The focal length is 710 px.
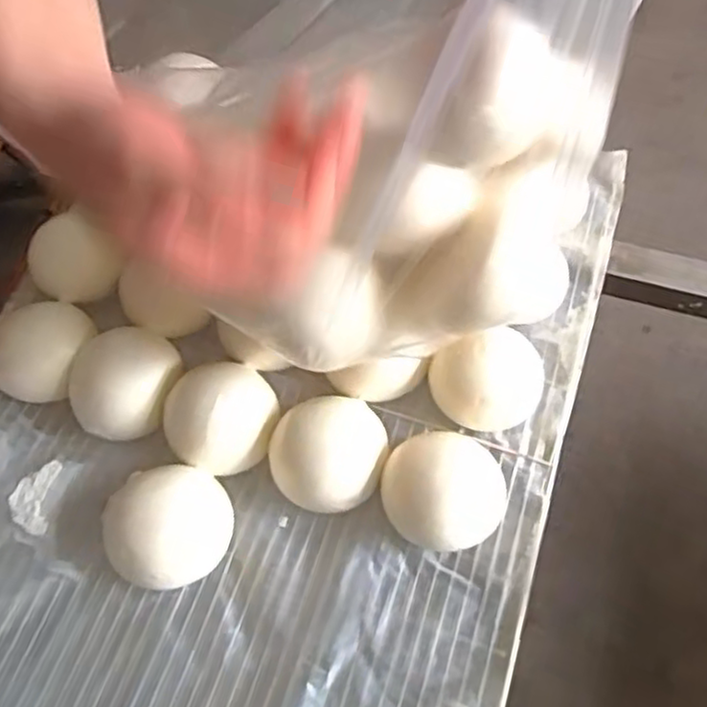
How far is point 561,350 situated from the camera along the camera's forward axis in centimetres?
59.4

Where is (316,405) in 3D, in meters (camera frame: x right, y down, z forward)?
(-0.027, 0.038, 0.547)

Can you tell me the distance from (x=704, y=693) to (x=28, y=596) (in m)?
0.708

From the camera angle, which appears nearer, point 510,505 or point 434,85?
point 434,85

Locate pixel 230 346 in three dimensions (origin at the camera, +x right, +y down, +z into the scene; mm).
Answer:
(-100, -8, 590)

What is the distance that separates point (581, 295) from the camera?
24.27 inches

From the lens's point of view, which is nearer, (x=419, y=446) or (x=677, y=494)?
(x=419, y=446)

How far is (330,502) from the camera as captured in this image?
0.530 metres

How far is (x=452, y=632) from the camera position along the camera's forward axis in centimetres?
52.1

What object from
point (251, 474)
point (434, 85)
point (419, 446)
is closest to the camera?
point (434, 85)

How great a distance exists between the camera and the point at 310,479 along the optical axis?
0.531 meters

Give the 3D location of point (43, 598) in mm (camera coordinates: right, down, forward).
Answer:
(-228, 179, 557)

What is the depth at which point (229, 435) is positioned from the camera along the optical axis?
0.546 m

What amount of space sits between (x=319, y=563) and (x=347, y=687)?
0.084 meters

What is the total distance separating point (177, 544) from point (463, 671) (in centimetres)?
21.9

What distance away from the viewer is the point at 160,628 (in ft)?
1.784

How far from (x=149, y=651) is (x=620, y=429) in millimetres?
658

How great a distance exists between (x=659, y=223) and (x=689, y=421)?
333mm

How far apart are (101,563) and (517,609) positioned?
310 mm

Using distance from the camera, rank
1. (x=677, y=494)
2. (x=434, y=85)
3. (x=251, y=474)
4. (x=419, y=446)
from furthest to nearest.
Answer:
(x=677, y=494) → (x=251, y=474) → (x=419, y=446) → (x=434, y=85)

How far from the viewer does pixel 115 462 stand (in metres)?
0.591

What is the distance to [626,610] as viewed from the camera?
863 millimetres

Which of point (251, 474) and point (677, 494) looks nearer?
point (251, 474)
